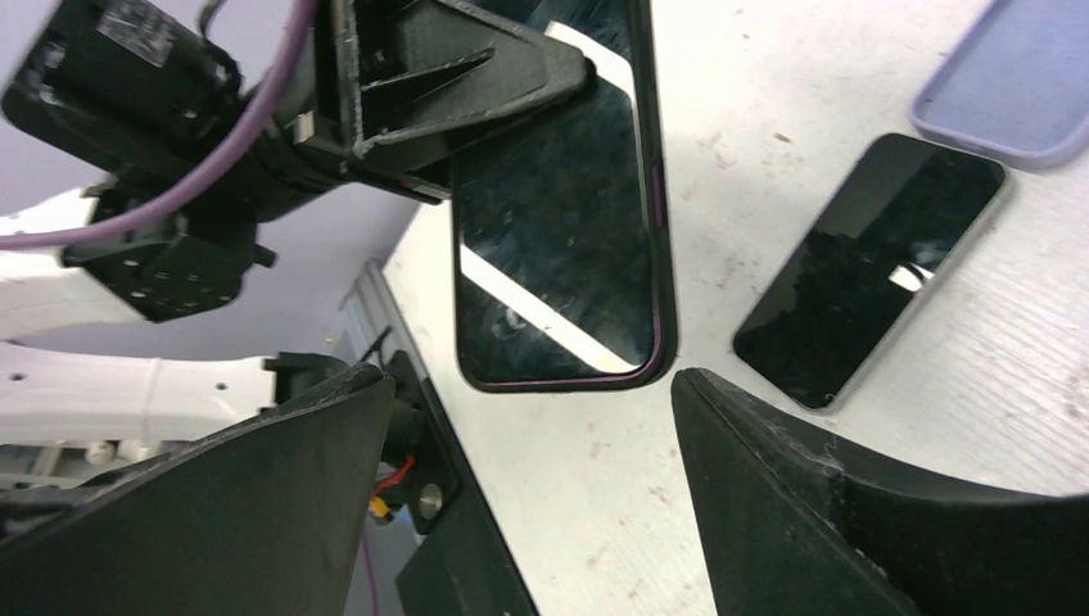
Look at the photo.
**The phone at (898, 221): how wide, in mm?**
68 millimeters

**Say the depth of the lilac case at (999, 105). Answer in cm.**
26.5 centimeters

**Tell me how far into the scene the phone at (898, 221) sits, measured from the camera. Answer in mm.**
278 millimeters

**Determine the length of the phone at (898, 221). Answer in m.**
0.145 meters

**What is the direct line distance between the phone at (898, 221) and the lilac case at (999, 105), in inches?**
2.7 inches

